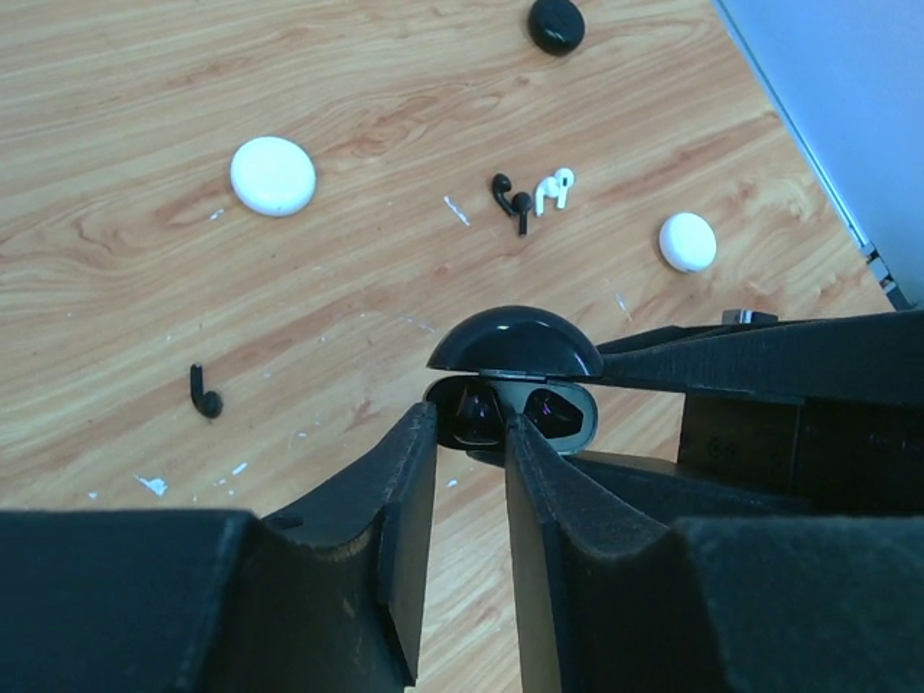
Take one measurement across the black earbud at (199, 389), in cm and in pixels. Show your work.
Real span ≈ 2.8 cm
Opposite edges: (191, 374), (216, 416)
Span in the image = √((216 - 191)² + (416 - 374)²) = 49 px
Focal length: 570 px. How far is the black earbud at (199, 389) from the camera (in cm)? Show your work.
Depth = focal length · real span / span in the image = 570 · 2.8 / 49 = 32.6 cm
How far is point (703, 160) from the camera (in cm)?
50.3
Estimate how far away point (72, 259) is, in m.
0.305
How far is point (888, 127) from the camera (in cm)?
57.0
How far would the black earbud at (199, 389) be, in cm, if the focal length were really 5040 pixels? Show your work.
Depth = focal length · real span / span in the image = 5040 · 2.8 / 49 = 288.0 cm
